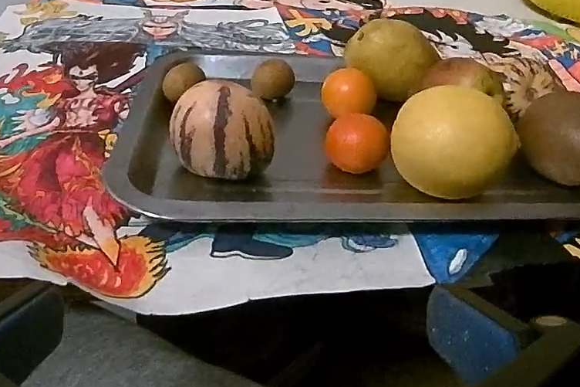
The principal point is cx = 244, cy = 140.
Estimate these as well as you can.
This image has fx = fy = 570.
**Question:** Measured from the camera, what are the coordinates of the yellow lemon along x right, y down, z forward? Please use millimetres.
**Answer:** (96, -3, 250)

**Question:** Hey, could you tell me where the brown kiwi sits relative to the gripper camera? Give me x, y, z in millimetres, with the axes defined as x right, y down, z forward.
**Answer:** (174, -5, 270)

**Question:** Please provide the camera-relative position of the striped melon as an (x, y, z) triple in millimetres, using the convention x right, y down, z forward.
**Answer:** (-10, -7, 265)

